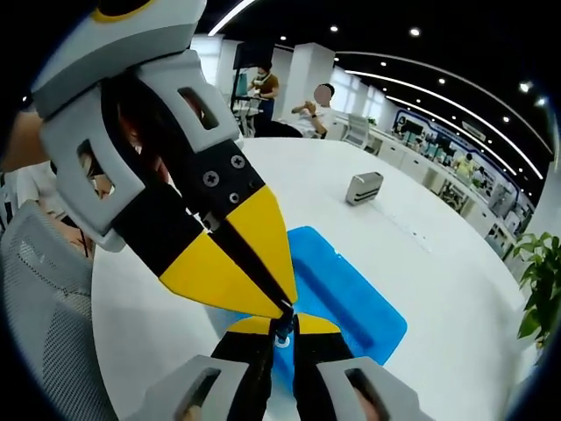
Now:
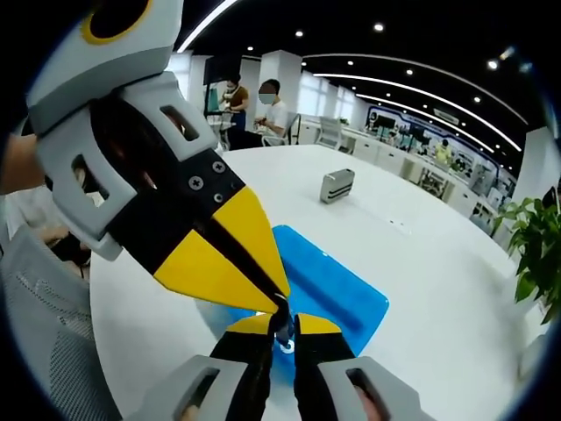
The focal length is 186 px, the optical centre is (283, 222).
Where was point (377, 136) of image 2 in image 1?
[403, 140]
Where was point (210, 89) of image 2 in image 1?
[240, 73]
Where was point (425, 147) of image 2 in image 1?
[449, 159]
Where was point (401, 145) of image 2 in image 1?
[425, 152]
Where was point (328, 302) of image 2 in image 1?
[344, 314]
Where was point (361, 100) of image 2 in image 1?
[391, 102]
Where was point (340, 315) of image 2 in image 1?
[354, 329]
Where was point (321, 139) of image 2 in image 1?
[347, 137]
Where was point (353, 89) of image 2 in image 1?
[384, 90]
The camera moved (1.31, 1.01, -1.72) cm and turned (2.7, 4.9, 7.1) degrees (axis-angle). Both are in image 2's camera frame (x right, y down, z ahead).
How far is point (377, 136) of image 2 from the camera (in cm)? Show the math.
Match in image 1: (403, 140)
Lens distortion: too large to triangulate
Depth by eye ~ 363.4 cm
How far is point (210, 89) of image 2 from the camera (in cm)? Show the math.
Match in image 1: (240, 73)
Lens distortion: too large to triangulate
Depth by eye ~ 136.5 cm
